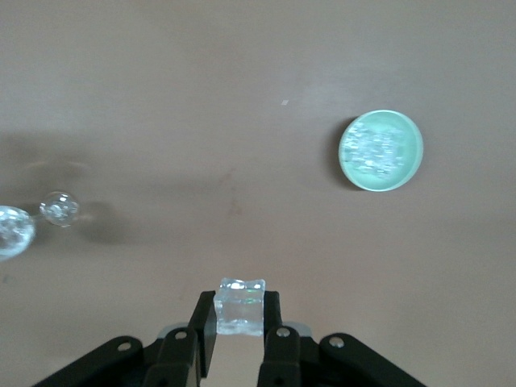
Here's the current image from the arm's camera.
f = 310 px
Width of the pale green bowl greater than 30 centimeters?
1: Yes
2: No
2
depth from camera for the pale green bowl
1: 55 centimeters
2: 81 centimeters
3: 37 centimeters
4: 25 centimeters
1
